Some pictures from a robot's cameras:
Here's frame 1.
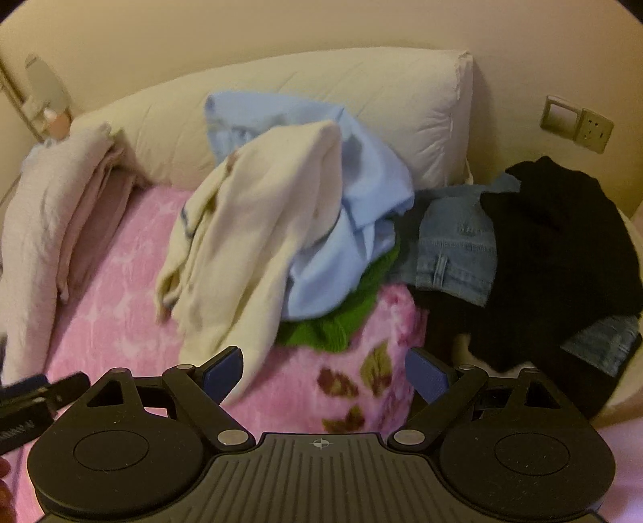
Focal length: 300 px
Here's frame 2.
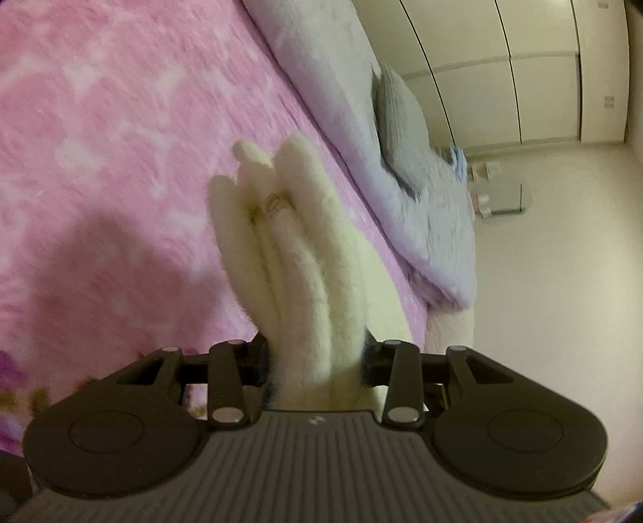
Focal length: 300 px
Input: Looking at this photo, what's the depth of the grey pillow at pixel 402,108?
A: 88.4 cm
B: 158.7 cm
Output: A
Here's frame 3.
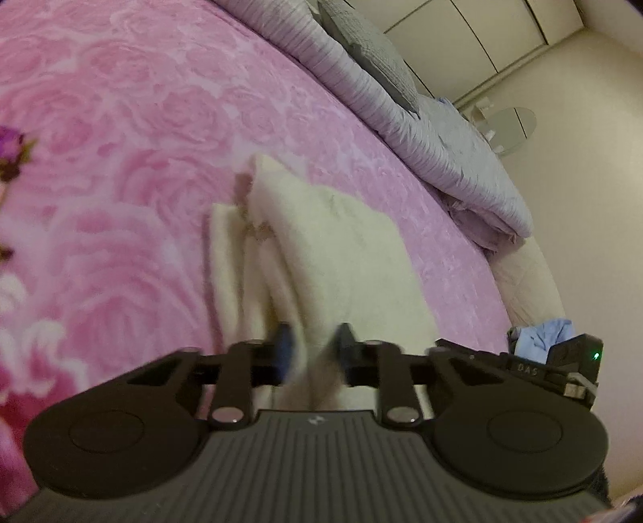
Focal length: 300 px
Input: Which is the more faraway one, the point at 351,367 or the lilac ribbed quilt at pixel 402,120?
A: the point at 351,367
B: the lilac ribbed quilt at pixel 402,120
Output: B
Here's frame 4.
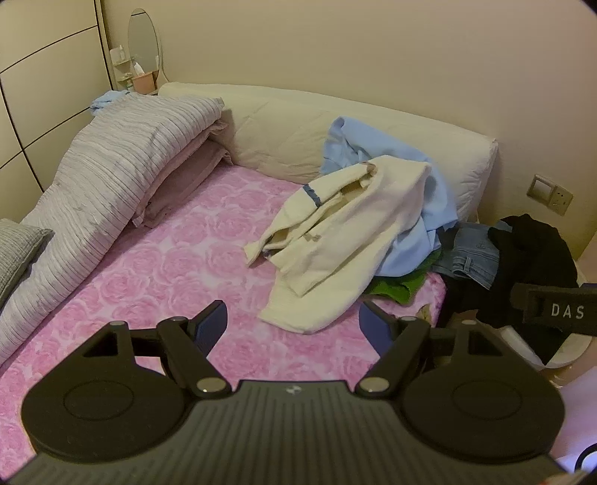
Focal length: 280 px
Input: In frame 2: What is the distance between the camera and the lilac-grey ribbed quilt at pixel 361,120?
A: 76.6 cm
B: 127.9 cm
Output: A
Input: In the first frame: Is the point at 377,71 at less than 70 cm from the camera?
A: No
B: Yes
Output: B
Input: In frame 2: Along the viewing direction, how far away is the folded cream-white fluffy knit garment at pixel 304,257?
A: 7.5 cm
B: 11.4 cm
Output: B
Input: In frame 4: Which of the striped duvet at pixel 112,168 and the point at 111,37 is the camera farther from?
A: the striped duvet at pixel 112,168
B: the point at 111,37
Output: B
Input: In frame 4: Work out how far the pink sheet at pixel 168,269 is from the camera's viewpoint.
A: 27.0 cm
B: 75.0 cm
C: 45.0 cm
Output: B
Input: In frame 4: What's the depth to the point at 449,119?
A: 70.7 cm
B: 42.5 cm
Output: A
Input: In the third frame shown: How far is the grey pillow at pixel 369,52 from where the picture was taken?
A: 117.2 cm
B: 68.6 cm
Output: B
